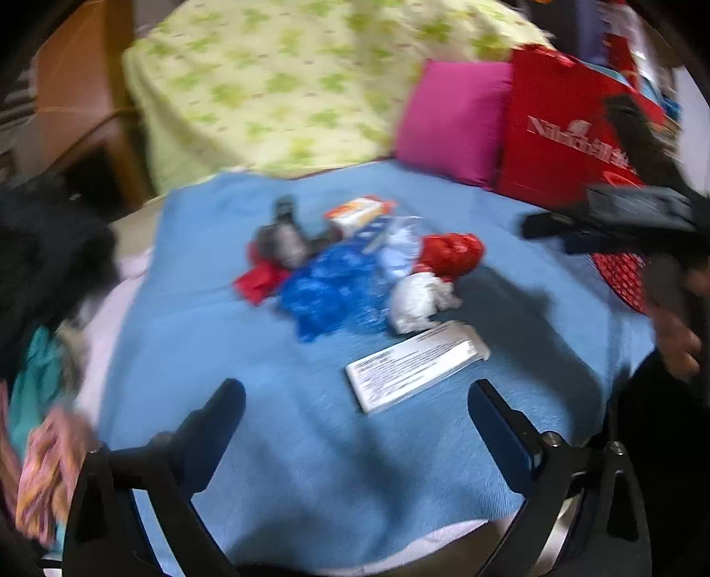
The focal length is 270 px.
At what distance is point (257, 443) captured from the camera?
20.0cm

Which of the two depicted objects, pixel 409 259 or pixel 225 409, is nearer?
pixel 225 409

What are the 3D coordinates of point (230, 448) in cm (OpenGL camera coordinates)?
(-10.9, -12.6, -19.7)

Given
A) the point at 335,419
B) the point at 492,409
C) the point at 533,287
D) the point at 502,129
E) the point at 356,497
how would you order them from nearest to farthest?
the point at 492,409 → the point at 356,497 → the point at 335,419 → the point at 533,287 → the point at 502,129

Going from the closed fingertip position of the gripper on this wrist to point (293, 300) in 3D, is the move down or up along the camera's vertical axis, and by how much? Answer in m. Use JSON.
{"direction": "up", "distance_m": 0.039}

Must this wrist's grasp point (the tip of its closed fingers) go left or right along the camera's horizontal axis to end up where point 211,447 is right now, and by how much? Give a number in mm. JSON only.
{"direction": "left", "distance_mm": 49}

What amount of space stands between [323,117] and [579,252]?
0.939 m

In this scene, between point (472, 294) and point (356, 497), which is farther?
point (472, 294)

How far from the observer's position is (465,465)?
17.1cm

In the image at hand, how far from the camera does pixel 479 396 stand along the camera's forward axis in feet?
0.315

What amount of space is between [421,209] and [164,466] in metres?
0.477

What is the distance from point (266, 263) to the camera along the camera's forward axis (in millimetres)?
318

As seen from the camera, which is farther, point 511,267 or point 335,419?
point 511,267

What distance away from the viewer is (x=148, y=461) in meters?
0.050

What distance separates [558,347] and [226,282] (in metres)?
0.436

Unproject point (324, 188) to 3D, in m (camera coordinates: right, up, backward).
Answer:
(-0.071, 0.278, -0.607)

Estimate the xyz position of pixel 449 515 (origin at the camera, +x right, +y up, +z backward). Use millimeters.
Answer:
(73, -162, -153)

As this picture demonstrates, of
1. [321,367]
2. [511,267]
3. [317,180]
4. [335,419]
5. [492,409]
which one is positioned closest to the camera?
[492,409]

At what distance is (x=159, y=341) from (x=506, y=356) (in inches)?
16.30

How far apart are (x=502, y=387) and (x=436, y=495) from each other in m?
0.109

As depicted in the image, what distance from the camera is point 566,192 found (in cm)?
37.7

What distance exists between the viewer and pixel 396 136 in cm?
68.9

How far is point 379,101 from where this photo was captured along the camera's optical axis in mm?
799

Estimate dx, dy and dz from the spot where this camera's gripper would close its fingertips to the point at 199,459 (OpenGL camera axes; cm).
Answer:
(-4.9, -1.4, 6.5)

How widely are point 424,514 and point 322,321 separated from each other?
0.656ft

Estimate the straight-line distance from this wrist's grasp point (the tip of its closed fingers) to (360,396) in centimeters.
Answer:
9.5

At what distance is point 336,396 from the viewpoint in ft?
0.743
